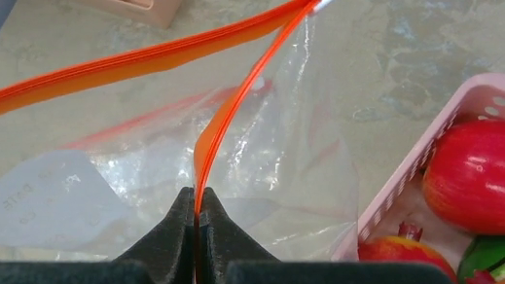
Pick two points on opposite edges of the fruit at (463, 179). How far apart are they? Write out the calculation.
Real span: about 7.0 cm
Endpoints: (463, 124), (463, 228)
Span in the image = 228 - 124 = 104 px
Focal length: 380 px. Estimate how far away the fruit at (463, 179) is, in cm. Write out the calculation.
Depth = focal length * real span / span in the image = 380 * 7.0 / 104 = 25.6 cm
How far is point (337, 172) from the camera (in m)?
0.342
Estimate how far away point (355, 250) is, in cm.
26.6
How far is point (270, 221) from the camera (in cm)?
34.2
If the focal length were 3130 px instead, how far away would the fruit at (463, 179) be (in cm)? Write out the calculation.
Depth = focal length * real span / span in the image = 3130 * 7.0 / 104 = 210.7 cm
